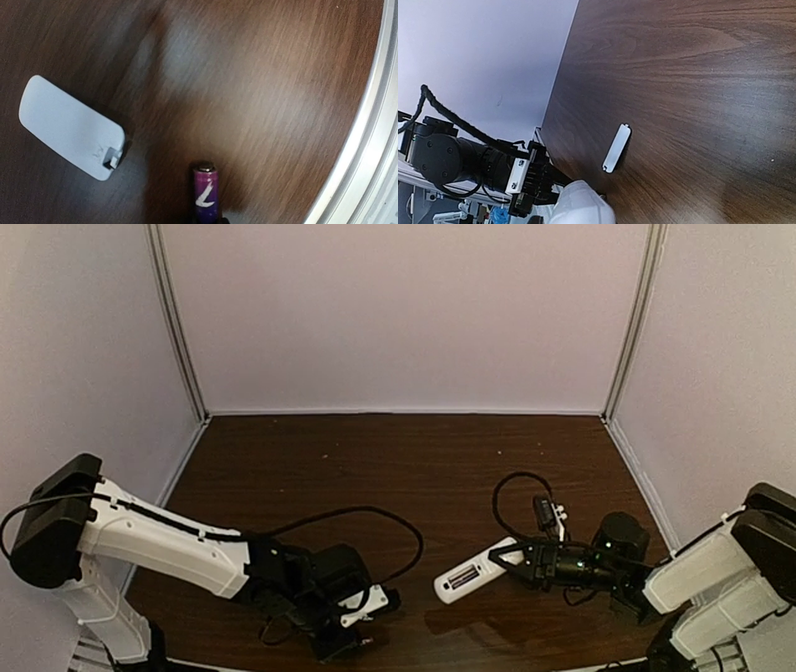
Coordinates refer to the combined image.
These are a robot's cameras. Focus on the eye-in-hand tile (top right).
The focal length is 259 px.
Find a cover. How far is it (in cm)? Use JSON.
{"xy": [617, 147], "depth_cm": 30.7}
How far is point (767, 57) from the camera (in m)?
0.141
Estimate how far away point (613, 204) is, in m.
0.283
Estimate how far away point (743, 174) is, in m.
0.139
